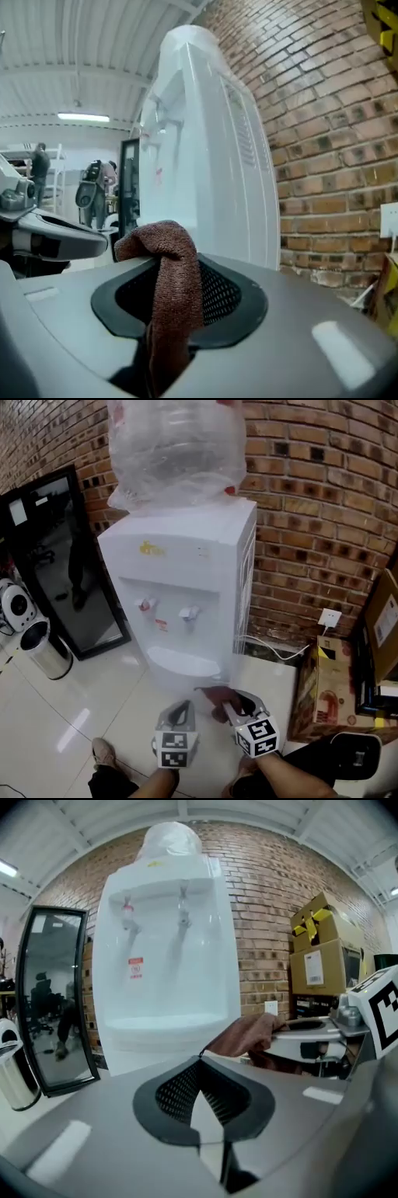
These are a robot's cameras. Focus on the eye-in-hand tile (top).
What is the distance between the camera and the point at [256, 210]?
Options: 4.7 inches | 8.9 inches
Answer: 8.9 inches
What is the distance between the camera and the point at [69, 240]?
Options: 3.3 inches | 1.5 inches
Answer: 3.3 inches
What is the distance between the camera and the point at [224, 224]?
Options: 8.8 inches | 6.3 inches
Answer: 6.3 inches
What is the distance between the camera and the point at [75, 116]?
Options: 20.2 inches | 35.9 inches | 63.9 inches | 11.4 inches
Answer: 63.9 inches
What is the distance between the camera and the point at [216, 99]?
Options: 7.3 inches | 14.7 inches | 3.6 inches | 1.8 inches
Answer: 7.3 inches
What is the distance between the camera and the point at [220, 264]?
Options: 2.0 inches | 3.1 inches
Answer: 3.1 inches
